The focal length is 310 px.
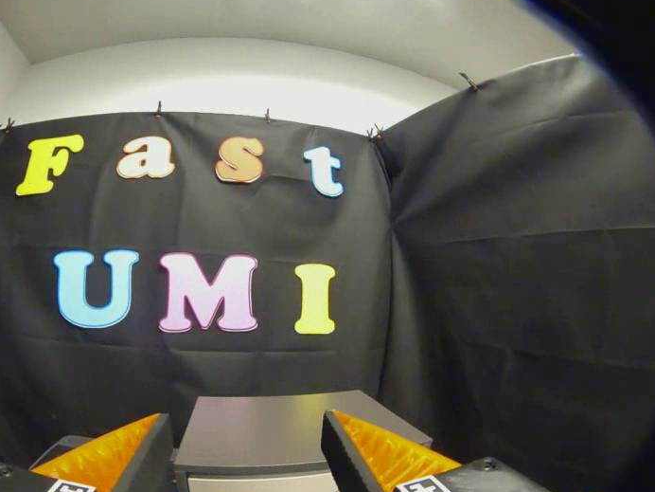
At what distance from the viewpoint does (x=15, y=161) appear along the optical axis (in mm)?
766

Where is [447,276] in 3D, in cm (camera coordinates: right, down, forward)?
(42.2, 10.2, 102.5)

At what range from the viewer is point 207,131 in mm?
1212

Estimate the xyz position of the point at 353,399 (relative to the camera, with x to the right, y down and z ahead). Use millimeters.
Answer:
(75, 375, 602)

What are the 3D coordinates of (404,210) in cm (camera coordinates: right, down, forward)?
(32.4, -17.2, 126.1)

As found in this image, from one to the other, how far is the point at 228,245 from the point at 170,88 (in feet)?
3.176

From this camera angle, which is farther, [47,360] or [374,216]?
[374,216]

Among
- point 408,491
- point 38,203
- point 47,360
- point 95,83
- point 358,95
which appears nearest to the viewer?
point 408,491

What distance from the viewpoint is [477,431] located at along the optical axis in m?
0.731

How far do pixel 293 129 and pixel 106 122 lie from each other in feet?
2.810

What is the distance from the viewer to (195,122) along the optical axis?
1.198 meters

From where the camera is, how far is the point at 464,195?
972mm

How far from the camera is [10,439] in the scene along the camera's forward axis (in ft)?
1.446

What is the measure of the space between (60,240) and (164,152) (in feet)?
1.899

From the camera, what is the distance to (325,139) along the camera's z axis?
56.38 inches

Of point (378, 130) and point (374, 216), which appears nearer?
point (374, 216)

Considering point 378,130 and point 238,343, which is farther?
point 378,130

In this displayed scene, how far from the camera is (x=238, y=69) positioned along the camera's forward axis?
53.66 inches

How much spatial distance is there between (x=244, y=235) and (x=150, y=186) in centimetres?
43.6

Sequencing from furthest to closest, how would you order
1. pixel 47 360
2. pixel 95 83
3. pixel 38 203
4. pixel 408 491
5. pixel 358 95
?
1. pixel 358 95
2. pixel 95 83
3. pixel 38 203
4. pixel 47 360
5. pixel 408 491

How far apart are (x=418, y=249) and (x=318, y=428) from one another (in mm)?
878

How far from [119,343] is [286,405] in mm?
675

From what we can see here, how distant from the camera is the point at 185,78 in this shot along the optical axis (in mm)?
1234
